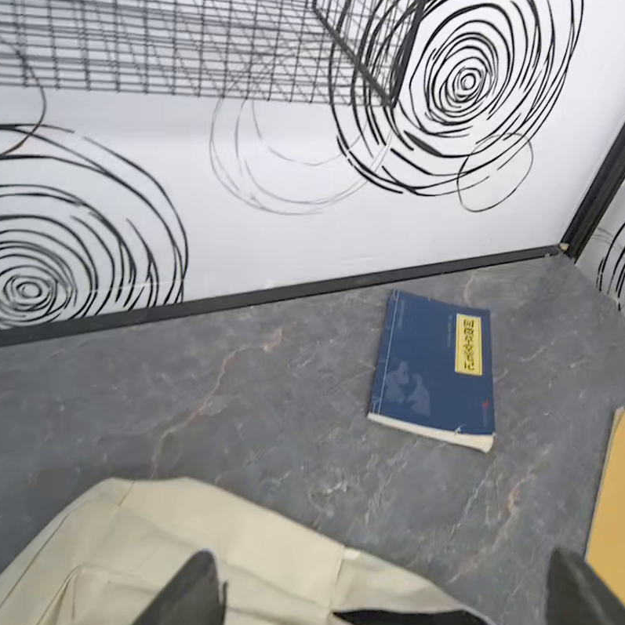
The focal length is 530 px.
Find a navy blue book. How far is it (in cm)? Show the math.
Position in the image: (430, 390)
Edges: (378, 359), (492, 380)
Span in the image = √((492 - 378)² + (380 - 359)²) = 116 px
Actual span ≈ 12.8 cm
Distance from the camera = focal length · actual span / span in the image = 530 · 12.8 / 116 = 58.5 cm
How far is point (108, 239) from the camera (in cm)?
53.4
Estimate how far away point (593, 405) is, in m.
0.623
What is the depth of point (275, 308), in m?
0.611
